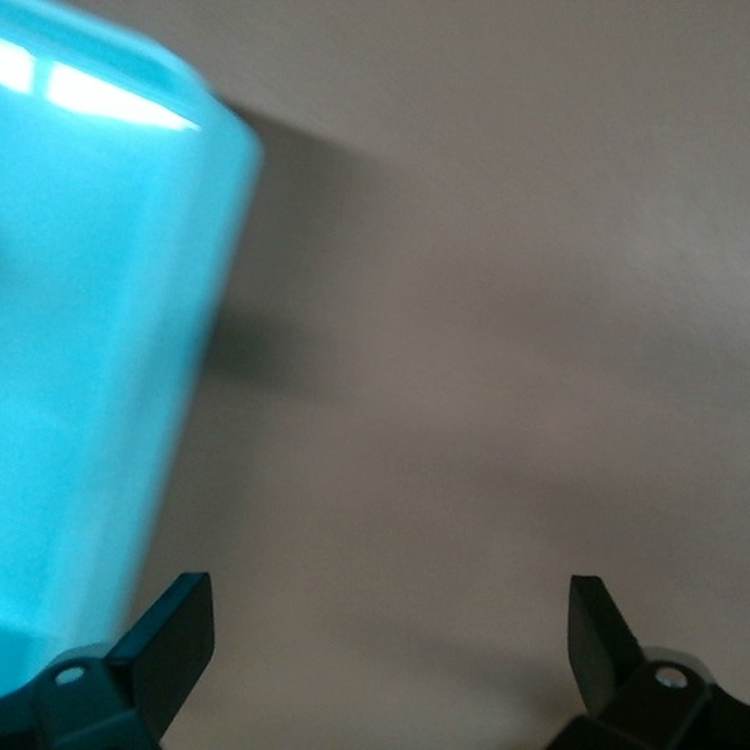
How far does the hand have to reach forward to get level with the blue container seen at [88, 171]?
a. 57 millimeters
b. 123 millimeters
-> b.
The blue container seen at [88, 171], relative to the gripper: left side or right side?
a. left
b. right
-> a.
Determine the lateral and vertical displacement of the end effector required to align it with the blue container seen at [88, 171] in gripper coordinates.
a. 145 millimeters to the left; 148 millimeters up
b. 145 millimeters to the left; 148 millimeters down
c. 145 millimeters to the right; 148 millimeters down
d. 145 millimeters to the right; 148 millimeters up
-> a.
